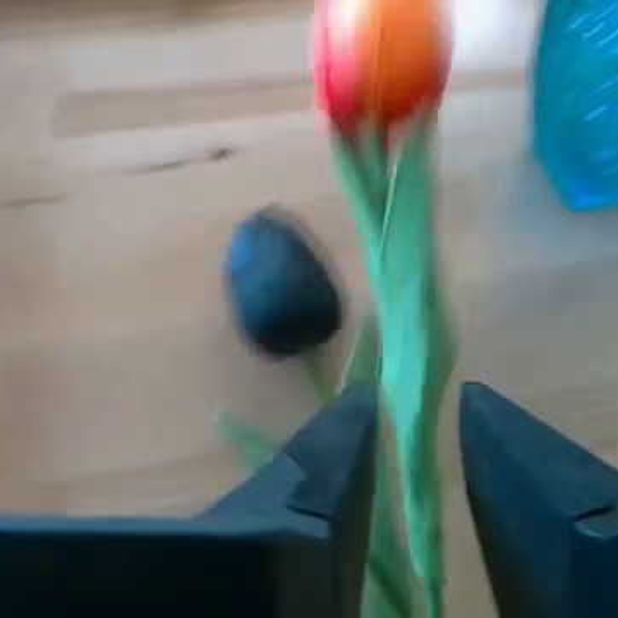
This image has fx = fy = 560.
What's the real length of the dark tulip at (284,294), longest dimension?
1.8 inches
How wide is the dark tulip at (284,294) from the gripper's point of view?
1.3 inches
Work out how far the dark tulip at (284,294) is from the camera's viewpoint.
6.8 inches
